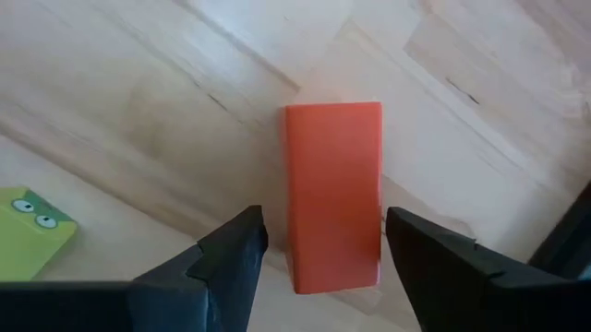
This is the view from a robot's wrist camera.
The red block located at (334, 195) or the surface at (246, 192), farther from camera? The more distant is the surface at (246, 192).
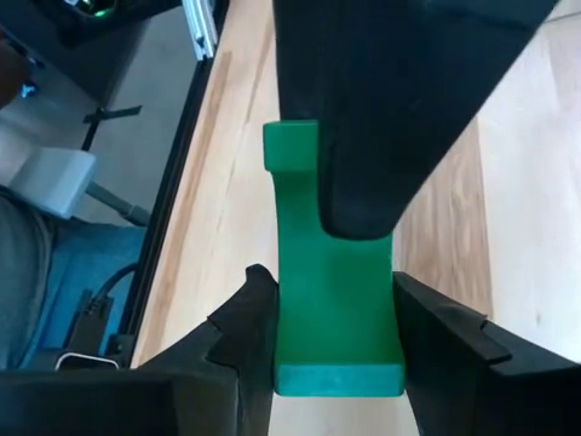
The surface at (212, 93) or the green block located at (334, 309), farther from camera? The more distant is the surface at (212, 93).
